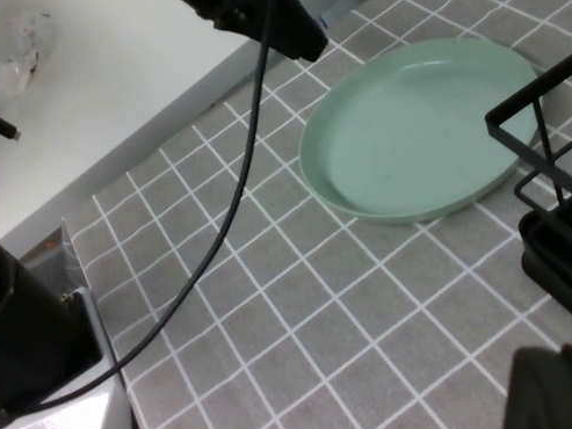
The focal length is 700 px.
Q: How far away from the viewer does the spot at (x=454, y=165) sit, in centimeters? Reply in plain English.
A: In camera coordinates, the spot at (x=454, y=165) has a depth of 52.3 cm.
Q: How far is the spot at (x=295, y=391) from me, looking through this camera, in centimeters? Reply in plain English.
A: The spot at (x=295, y=391) sits 46.4 cm from the camera.
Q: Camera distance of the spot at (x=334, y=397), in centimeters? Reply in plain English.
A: In this image, the depth of the spot at (x=334, y=397) is roughly 45.0 cm.
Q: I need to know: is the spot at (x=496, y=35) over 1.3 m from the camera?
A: Nope
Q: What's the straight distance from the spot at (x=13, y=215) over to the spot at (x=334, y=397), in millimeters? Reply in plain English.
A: Measured in 3D, the distance from the spot at (x=13, y=215) to the spot at (x=334, y=397) is 442 mm.
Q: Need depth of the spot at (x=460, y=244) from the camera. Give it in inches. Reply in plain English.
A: The camera is separated from the spot at (x=460, y=244) by 18.9 in.
